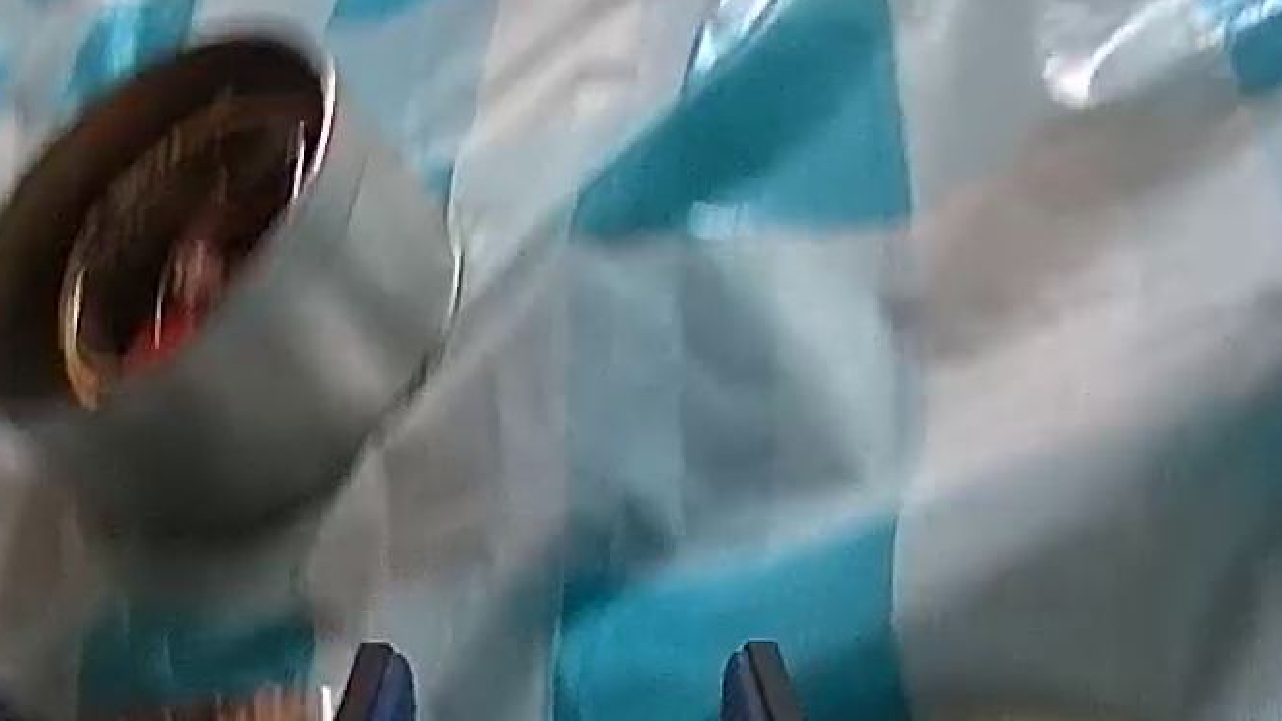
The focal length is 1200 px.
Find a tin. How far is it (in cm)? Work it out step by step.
Pixel: (275, 413)
Edges: (49, 458), (376, 136)
Size in pixels = sqrt((376 - 49)^2 + (458 - 136)^2) = 459 px
Real size ≈ 8.3 cm
Depth = focal length * real size / size in pixels = 1200 * 8.3 / 459 = 21.7 cm
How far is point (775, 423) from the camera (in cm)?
17.4
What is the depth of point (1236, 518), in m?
0.127
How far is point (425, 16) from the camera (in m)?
0.287
